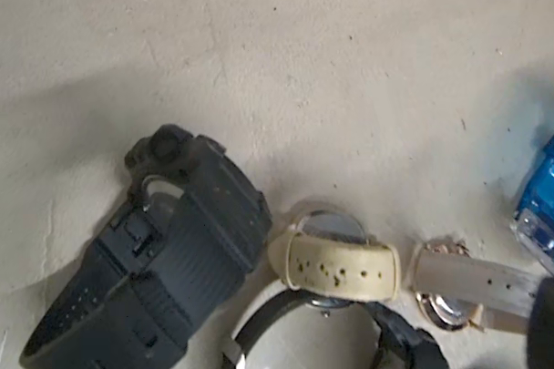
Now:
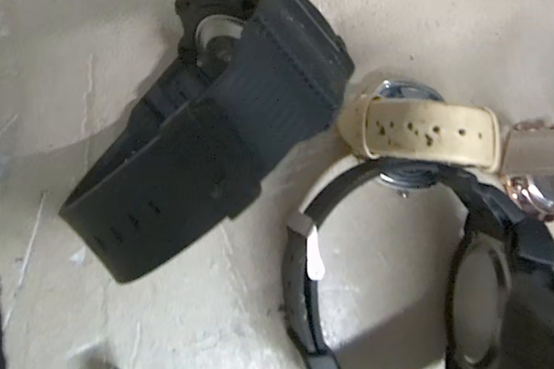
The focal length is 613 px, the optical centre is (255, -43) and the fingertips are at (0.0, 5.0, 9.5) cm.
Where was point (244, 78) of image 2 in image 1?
[177, 249]
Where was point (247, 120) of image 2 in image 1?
[179, 286]
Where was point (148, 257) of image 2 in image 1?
out of view
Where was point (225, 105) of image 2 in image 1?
[161, 275]
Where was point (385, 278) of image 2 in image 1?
out of view
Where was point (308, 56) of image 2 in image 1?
[231, 223]
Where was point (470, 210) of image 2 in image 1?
[381, 330]
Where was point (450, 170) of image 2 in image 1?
[359, 302]
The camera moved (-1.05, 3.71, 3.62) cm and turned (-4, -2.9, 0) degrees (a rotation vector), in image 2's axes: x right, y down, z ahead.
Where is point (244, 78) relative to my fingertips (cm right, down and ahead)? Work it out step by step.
Same point in image 1: (177, 249)
Lens distortion: small, but non-square pixels can throw off triangulation
Estimated depth ≈ 13.1 cm
Right of the camera ≈ -0.2 cm
Down from the camera ≈ 2.4 cm
From the fingertips = (right, down, depth) − fingertips = (-0.2, 2.4, 13.1) − (0.0, 5.0, 9.5) = (-0.2, -2.6, 3.6) cm
If I closed now, would that point be between the fingertips? no
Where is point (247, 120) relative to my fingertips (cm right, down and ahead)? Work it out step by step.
Same point in image 1: (179, 286)
Lens distortion: small, but non-square pixels can throw off triangulation
Estimated depth ≈ 12.8 cm
Right of the camera ≈ -0.2 cm
Down from the camera ≈ 3.2 cm
From the fingertips = (right, down, depth) − fingertips = (-0.2, 3.2, 12.8) − (0.0, 5.0, 9.5) = (-0.2, -1.8, 3.3) cm
If I closed now, would that point be between the fingertips? no
